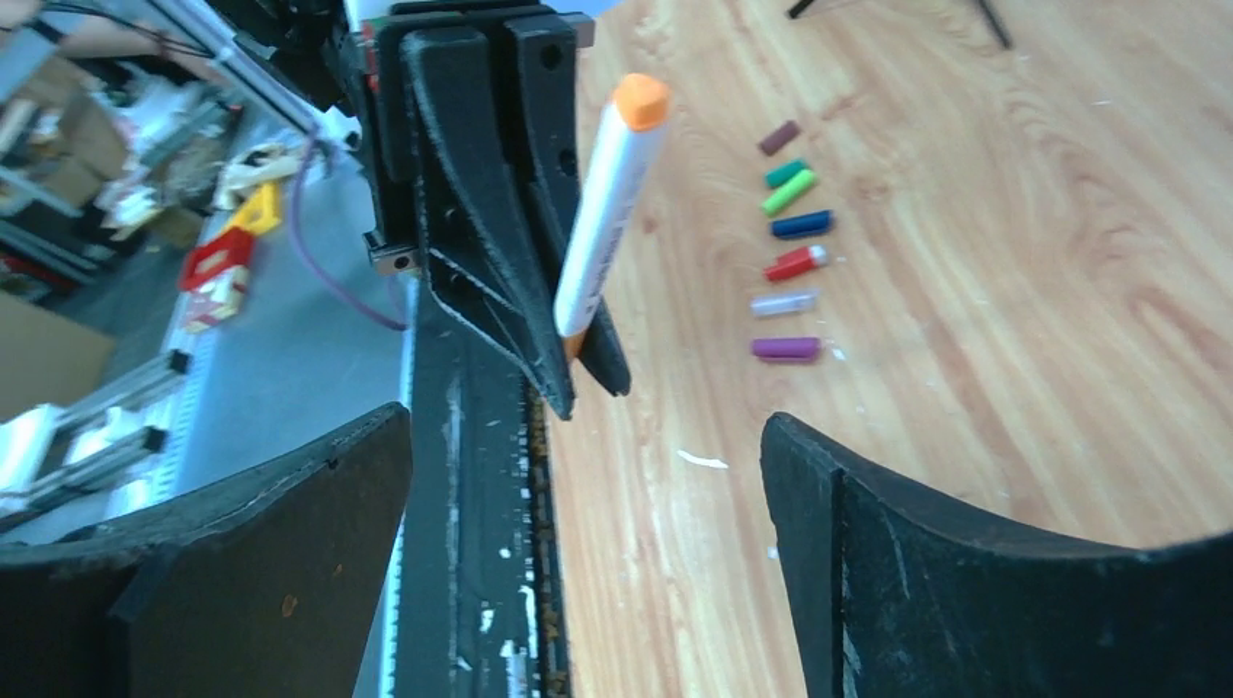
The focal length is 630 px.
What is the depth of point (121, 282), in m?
3.64
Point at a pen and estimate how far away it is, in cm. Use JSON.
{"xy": [636, 109], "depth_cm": 12.9}
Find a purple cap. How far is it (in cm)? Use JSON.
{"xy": [790, 349], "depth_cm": 38.9}
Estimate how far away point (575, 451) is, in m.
0.45
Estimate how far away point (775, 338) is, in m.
0.41
